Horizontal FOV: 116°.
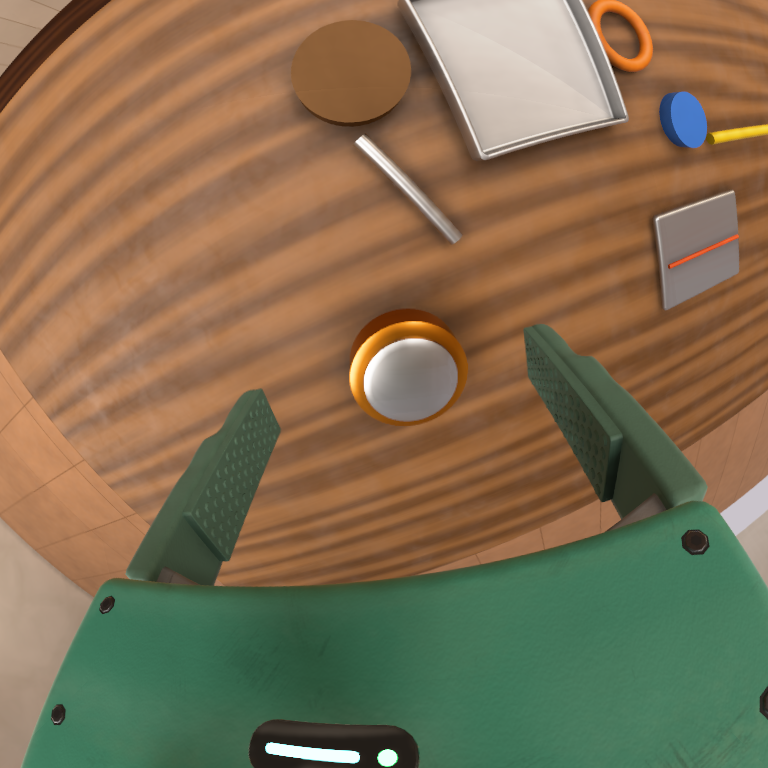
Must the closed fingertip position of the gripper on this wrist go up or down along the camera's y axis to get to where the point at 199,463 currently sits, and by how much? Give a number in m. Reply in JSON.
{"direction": "down", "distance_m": 0.026}

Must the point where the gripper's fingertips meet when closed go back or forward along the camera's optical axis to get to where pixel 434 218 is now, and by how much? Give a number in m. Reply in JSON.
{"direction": "forward", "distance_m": 0.172}

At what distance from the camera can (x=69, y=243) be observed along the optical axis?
0.959ft

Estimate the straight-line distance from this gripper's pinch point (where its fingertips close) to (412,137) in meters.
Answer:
0.267

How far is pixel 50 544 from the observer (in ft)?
5.773

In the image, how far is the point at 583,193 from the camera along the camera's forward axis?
1.064 ft

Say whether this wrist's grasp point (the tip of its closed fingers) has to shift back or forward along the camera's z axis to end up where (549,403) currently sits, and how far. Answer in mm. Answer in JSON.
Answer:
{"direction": "back", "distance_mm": 29}

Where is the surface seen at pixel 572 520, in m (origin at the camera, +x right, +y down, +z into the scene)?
(1.110, 0.804, 1.937)

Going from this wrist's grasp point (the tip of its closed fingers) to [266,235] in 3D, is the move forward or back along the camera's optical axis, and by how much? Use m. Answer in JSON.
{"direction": "forward", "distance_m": 0.179}

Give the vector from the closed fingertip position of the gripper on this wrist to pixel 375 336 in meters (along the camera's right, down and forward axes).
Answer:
(-0.011, -0.042, 0.192)

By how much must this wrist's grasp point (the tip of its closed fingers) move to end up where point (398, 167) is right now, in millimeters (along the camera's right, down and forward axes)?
(9, -189, 148)

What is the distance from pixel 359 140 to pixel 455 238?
12.5 centimetres

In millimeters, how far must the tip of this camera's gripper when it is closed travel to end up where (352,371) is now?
211

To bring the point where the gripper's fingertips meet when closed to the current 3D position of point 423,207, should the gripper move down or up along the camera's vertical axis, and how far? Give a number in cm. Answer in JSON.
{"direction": "up", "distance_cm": 15.8}

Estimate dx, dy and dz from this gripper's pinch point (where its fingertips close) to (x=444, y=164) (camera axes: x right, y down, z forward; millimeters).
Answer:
(52, -203, 160)

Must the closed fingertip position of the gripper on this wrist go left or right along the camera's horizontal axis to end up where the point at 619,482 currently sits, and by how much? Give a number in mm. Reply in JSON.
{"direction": "right", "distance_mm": 53}

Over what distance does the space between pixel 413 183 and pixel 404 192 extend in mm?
12

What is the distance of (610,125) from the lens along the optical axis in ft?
0.863

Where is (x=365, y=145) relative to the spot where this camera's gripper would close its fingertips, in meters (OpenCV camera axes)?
(-0.020, -0.204, 0.133)
